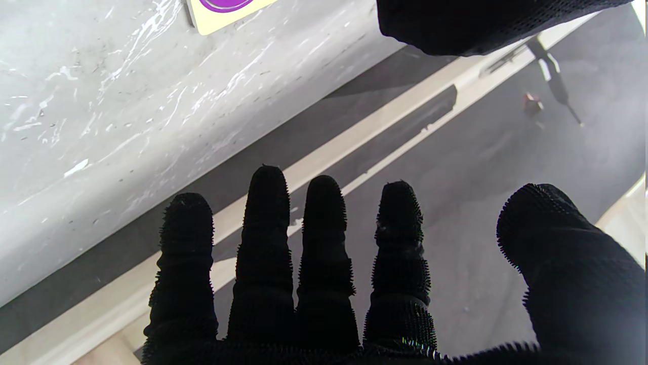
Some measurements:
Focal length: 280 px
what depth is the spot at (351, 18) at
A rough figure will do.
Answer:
29 centimeters
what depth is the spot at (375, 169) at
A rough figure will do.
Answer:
55 centimeters
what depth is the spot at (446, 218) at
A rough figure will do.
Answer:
59 centimeters
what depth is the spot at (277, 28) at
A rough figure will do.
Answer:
22 centimeters
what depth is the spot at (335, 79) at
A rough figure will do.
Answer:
47 centimeters
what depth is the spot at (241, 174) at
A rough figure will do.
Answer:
47 centimeters
